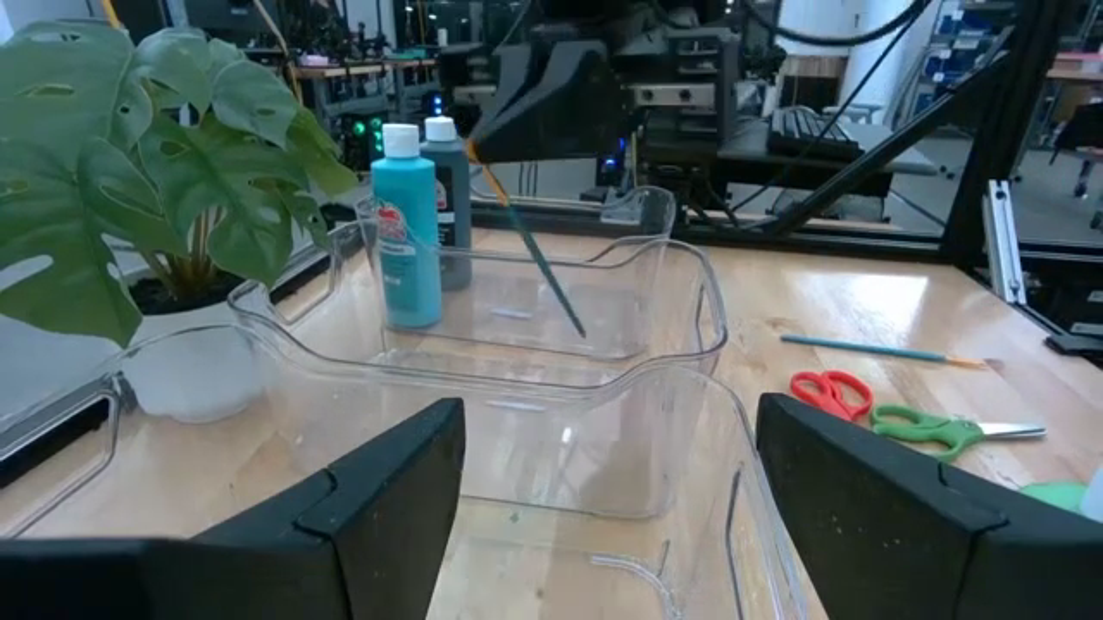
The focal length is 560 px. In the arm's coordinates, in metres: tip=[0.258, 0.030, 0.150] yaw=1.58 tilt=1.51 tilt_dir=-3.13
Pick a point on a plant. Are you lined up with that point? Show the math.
Plant: at (131, 174)
Where the gripper would land if it went straight down: below the picture
Gap right in the picture ≈ -0.190 m
Gap up in the picture ≈ 0.142 m
Picture right, in the arm's axes = (cos(yaw), sin(yaw)) = (cos(1.58), sin(1.58)) = (-0.009, 1.000)
Picture up, in the arm's axes = (-sin(yaw), cos(yaw)) = (-1.000, -0.009)
Move = gap right × picture right + gap up × picture up = -0.190 × (-0.009, 1.000) + 0.142 × (-1.000, -0.009) = (-0.140, -0.191) m
Target = tip + move = (0.258, 0.030) + (-0.140, -0.191) = (0.118, -0.161) m
Length of the move = √((-0.140)² + (-0.191)²) = 0.237 m
Lined up (within 0.02 m)? 0.237 ≥ 0.02, so no
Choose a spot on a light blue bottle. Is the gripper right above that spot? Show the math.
Light blue bottle: at (404, 174)
Where the gripper would land if it went straight down: below the picture
Gap right in the picture ≈ -0.128 m
Gap up in the picture ≈ 0.335 m
Picture right, in the arm's axes = (cos(yaw), sin(yaw)) = (cos(1.58), sin(1.58)) = (-0.009, 1.000)
Picture up, in the arm's axes = (-sin(yaw), cos(yaw)) = (-1.000, -0.009)
Move = gap right × picture right + gap up × picture up = -0.128 × (-0.009, 1.000) + 0.335 × (-1.000, -0.009) = (-0.334, -0.131) m
Target = tip + move = (0.258, 0.030) + (-0.334, -0.131) = (-0.076, -0.101) m
Length of the move = √((-0.334)² + (-0.131)²) = 0.359 m
Lined up (within 0.02 m)? 0.359 ≥ 0.02, so no
